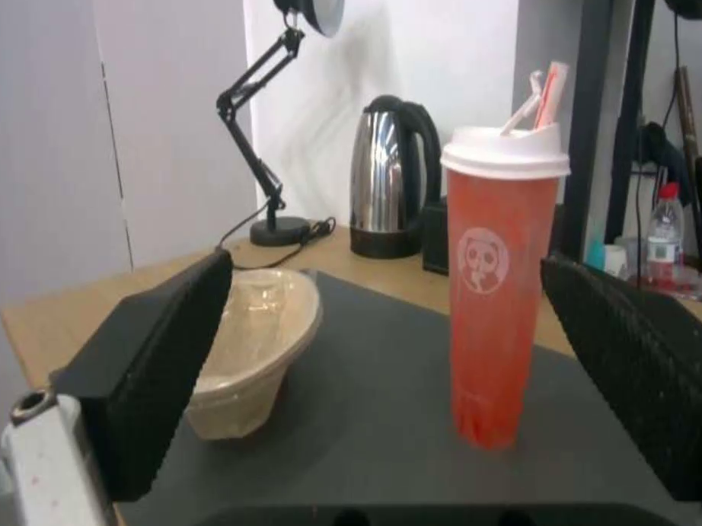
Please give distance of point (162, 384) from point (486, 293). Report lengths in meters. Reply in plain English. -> The 3D distance between point (162, 384) and point (486, 293) comes to 0.227 m.
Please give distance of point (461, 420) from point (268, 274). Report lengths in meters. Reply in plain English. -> The 3D distance between point (461, 420) and point (268, 274) comes to 0.251 m.
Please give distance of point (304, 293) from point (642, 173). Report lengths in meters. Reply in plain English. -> The 3D distance between point (304, 293) and point (642, 173) comes to 1.547 m.
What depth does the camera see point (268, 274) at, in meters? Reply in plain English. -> Measured from the camera, point (268, 274) is 0.445 m away.
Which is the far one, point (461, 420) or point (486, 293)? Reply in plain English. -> In this photo, of point (461, 420) and point (486, 293), the more distant one is point (461, 420).
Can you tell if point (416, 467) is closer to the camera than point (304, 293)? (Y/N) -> Y
